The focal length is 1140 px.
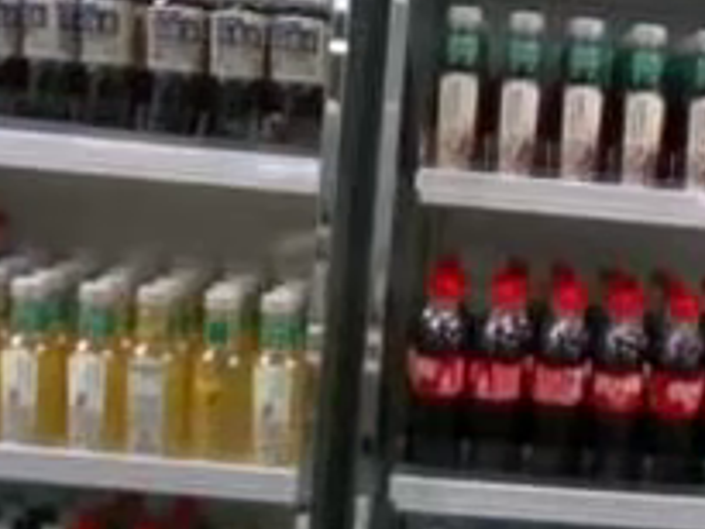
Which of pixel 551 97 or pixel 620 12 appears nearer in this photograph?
pixel 551 97

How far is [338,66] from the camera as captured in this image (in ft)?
4.012

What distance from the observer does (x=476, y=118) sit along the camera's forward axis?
1.360m

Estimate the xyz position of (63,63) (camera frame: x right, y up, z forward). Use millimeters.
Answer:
(-325, 230, 1408)

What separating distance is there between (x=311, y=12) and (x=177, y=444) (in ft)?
1.741

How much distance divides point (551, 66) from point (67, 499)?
87.6 cm

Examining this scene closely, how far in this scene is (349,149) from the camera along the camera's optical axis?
4.027 feet

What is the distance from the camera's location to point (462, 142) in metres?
1.349

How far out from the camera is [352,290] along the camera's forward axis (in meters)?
1.240

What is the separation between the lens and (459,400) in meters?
1.327

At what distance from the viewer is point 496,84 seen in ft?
4.450

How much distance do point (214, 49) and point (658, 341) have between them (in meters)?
0.621

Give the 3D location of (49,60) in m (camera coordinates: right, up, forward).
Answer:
(-0.340, 0.233, 1.408)

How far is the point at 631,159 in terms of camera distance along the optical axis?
4.334 feet

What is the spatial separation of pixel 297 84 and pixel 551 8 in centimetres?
41.4

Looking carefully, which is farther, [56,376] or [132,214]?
[132,214]

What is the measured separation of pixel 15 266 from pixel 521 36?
67.4 cm

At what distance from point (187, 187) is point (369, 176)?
485 mm

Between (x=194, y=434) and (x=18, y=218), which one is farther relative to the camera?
(x=18, y=218)

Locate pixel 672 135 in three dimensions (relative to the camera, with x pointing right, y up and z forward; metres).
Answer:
(0.384, 0.156, 1.338)

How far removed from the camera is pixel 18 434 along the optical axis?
1.387 m
